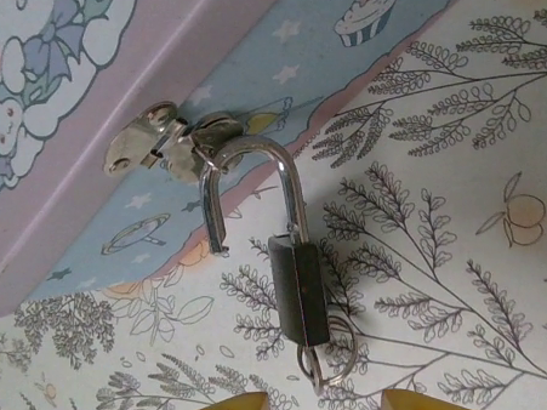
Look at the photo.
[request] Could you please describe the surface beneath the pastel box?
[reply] A white surface with a leafy plant print
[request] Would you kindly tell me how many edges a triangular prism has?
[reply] Nine edges
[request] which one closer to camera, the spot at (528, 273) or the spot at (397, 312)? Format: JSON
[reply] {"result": "spot at (528, 273)"}
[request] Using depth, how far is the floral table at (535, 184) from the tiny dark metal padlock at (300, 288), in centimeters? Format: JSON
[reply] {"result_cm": 6.8}
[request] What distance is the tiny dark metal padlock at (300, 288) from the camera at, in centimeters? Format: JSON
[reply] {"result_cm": 12.9}
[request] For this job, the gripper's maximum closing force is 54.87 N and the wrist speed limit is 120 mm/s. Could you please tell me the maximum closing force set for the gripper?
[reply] The gripper's maximum closing force is 54.87 N.
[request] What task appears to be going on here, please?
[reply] Handling a padlock on a box latch
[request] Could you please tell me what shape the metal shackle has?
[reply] A curved U or hook shape
